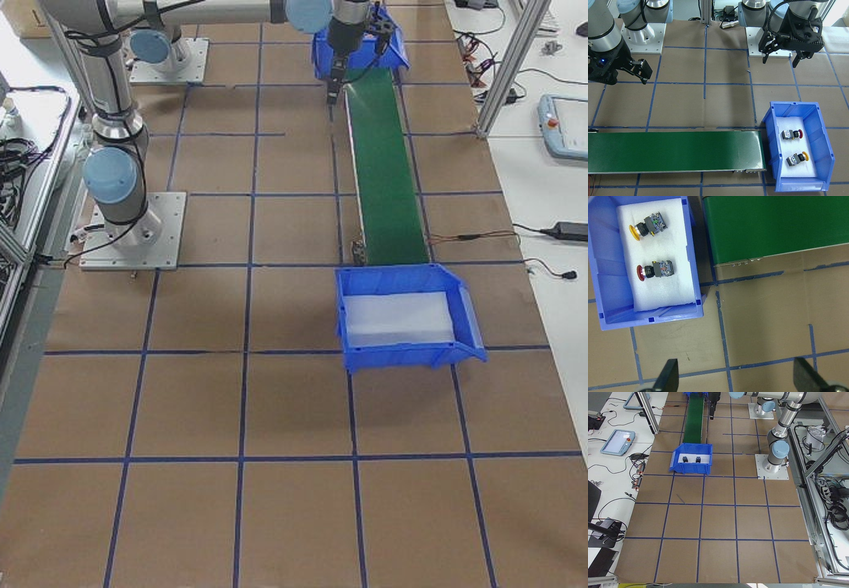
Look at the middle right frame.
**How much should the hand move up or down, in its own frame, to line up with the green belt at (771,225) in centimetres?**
18.5 cm up

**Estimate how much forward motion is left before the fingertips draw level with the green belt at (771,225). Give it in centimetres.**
28.3 cm

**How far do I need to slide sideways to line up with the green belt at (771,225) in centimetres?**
10.4 cm right

